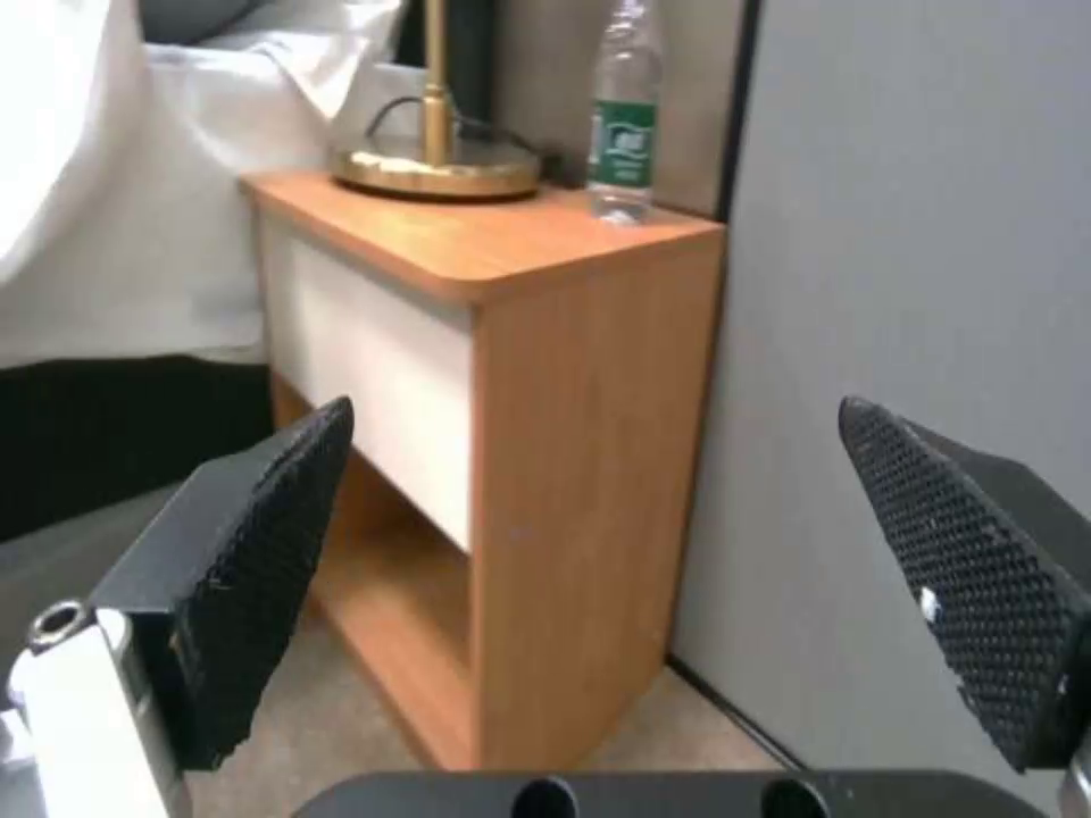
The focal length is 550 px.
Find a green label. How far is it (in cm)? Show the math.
Location: (624, 126)
Edge pixels: (592, 141), (653, 146)
Size in the image = √((653 - 592)² + (146 - 141)²) = 61 px
True size ≈ 5.6 cm
Distance = focal length · true size / size in the image = 550 · 5.6 / 61 = 50.5 cm
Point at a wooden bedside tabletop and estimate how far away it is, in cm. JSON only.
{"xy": [500, 239], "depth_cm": 43.2}
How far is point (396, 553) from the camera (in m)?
0.74
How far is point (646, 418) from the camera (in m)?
0.53
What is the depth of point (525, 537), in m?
0.44
